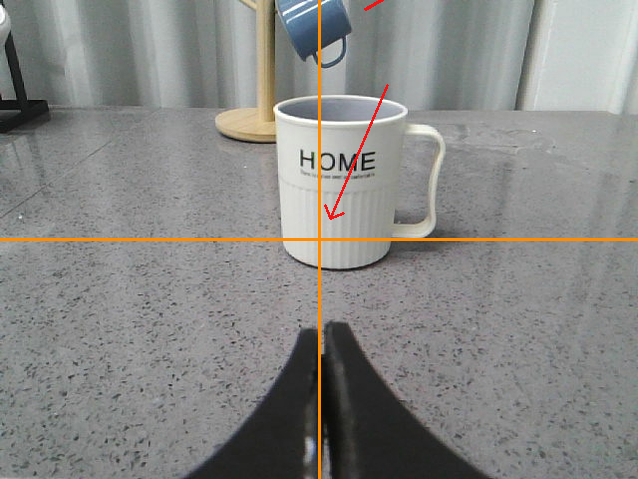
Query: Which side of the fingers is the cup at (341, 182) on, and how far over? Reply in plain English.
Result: Maybe 1.1 cm right.
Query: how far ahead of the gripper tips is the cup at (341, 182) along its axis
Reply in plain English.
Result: 18.3 cm ahead.
